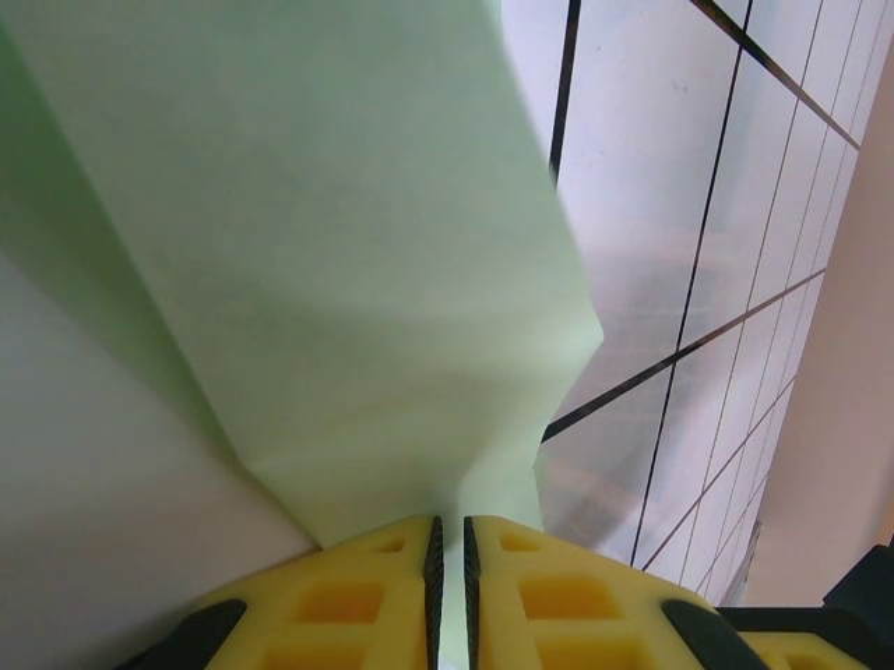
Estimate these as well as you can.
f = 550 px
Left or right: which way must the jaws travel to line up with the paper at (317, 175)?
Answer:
left
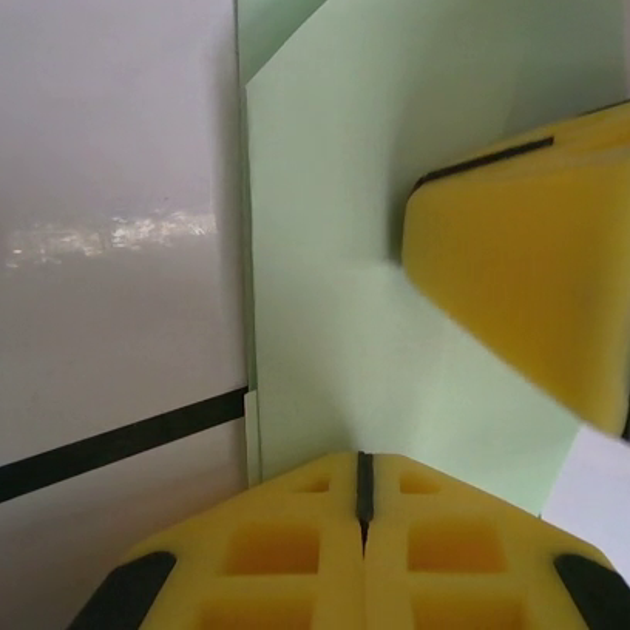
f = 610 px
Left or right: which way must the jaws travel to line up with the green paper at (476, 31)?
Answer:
right
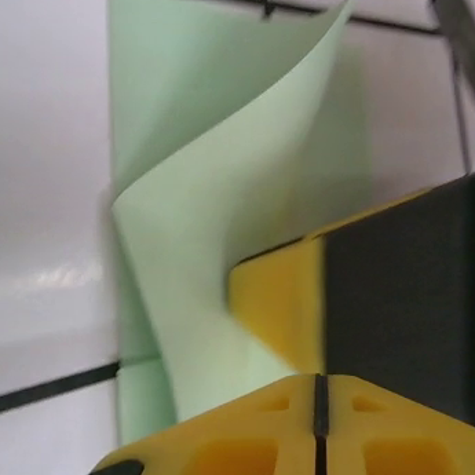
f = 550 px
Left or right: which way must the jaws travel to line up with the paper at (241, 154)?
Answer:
left
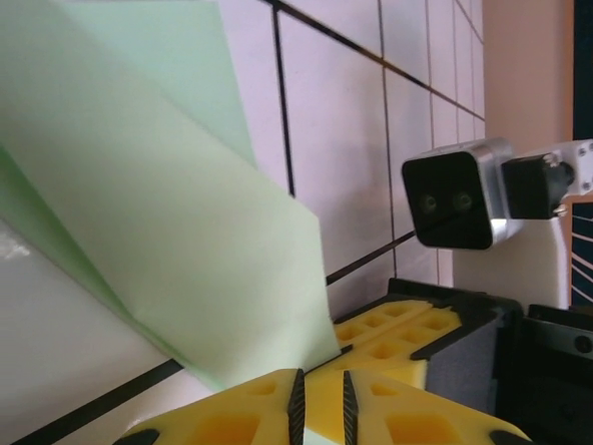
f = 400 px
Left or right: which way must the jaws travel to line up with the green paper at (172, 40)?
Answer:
left
